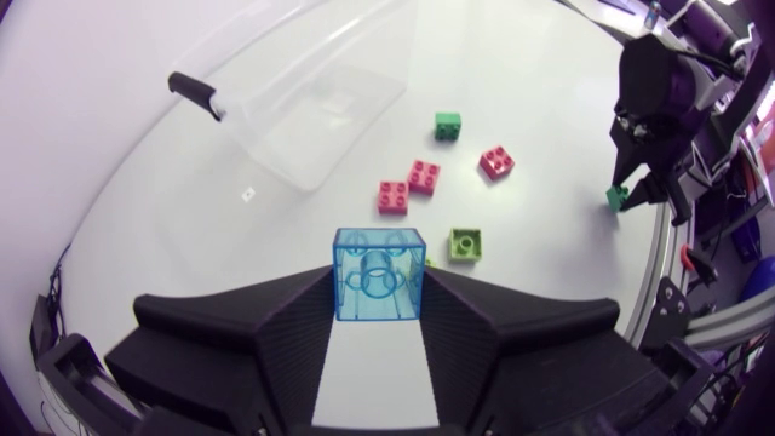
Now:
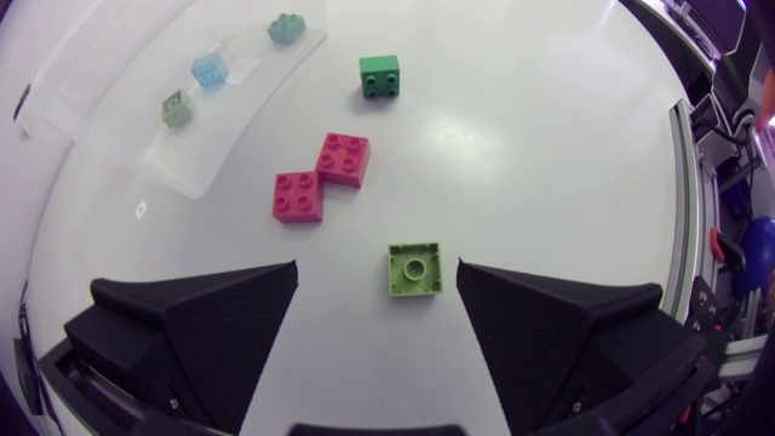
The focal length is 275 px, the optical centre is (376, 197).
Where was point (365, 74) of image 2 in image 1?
[439, 124]
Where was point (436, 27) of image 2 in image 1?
[482, 88]
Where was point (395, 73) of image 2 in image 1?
[458, 126]
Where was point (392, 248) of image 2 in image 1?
[454, 230]
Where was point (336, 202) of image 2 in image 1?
[416, 202]
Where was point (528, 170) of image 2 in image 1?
[537, 193]
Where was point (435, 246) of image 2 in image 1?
[478, 231]
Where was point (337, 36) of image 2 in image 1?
[413, 89]
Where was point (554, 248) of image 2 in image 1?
[551, 243]
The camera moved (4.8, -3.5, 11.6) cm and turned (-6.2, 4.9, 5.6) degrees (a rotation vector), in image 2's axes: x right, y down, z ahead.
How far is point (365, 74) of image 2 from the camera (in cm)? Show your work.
Same point in image 1: (439, 124)
Lens distortion: too large to triangulate
Depth ≈ 20.1 cm
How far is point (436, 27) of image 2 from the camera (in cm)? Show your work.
Same point in image 1: (482, 88)
Lens distortion: too large to triangulate
Depth ≈ 26.4 cm
